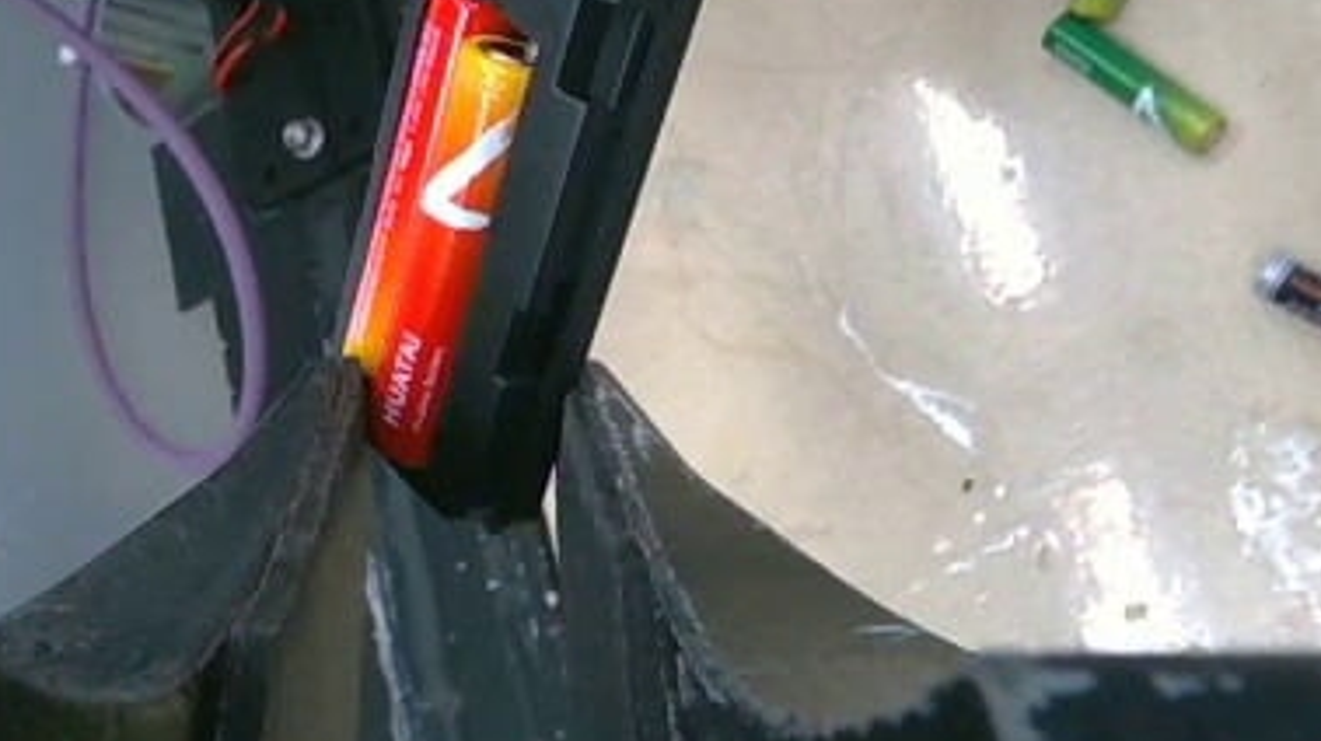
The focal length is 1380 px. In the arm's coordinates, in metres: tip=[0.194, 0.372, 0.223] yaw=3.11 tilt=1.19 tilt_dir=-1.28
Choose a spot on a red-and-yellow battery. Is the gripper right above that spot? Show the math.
Red-and-yellow battery: at (491, 75)
Spot straight below the gripper: (1043, 445)
Error right in the picture ≈ 0.020 m (measured parallel to the ground, though from here the point appears left of the landing spot)
Error up in the picture ≈ 0.026 m
Picture right, in the arm's axes = (cos(yaw), sin(yaw)) = (cos(3.11), sin(3.11)) = (-1.000, 0.032)
Picture up, in the arm's axes = (-sin(yaw), cos(yaw)) = (-0.032, -1.000)
Move = error right × picture right + error up × picture up = 0.020 × (-1.000, 0.032) + 0.026 × (-0.032, -1.000) = (-0.021, -0.025) m
New position = tip + move = (0.194, 0.372) + (-0.021, -0.025) = (0.173, 0.347) m
Distance to move = √((-0.021)² + (-0.025)²) = 0.033 m
Lined up (within 0.02 m)? 0.033 ≥ 0.02, so no
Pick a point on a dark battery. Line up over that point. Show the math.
Dark battery: at (1287, 284)
Spot straight below the gripper: (1043, 445)
Error right in the picture ≈ 0.054 m
Error up in the picture ≈ 0.031 m
Picture right, in the arm's axes = (cos(yaw), sin(yaw)) = (cos(3.11), sin(3.11)) = (-1.000, 0.032)
Picture up, in the arm's axes = (-sin(yaw), cos(yaw)) = (-0.032, -1.000)
Move = error right × picture right + error up × picture up = 0.054 × (-1.000, 0.032) + 0.031 × (-0.032, -1.000) = (-0.055, -0.029) m
New position = tip + move = (0.194, 0.372) + (-0.055, -0.029) = (0.139, 0.343) m
Distance to move = √((-0.055)² + (-0.029)²) = 0.062 m
Lined up to begin with (within 0.02 m)? 0.062 ≥ 0.02, so no
